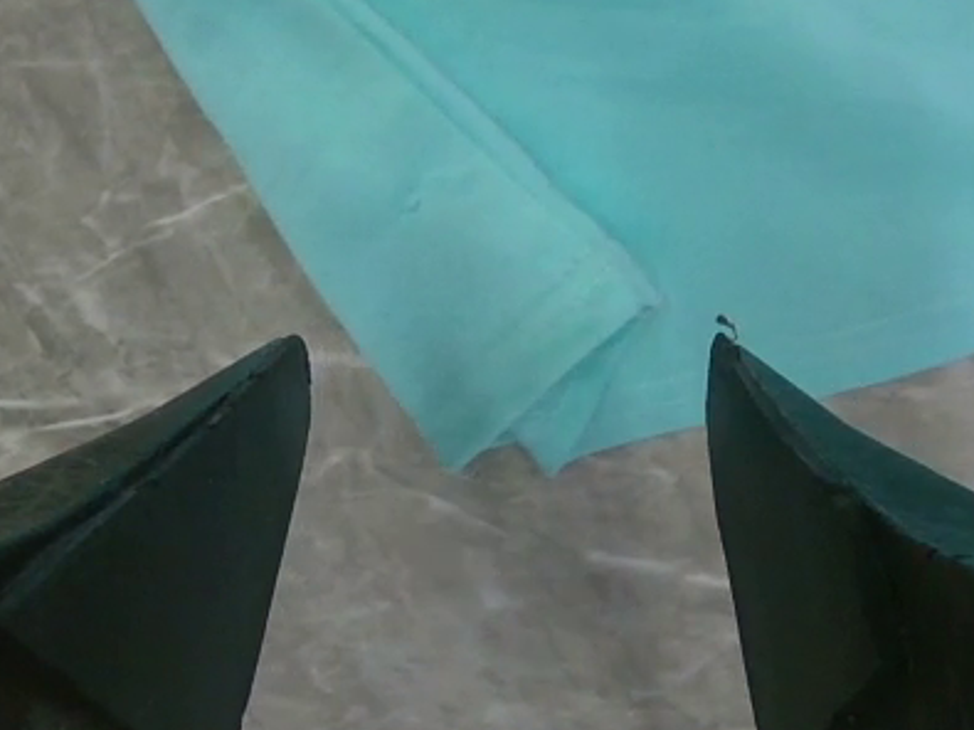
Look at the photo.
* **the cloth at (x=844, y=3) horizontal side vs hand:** right
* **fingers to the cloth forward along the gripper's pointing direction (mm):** 97
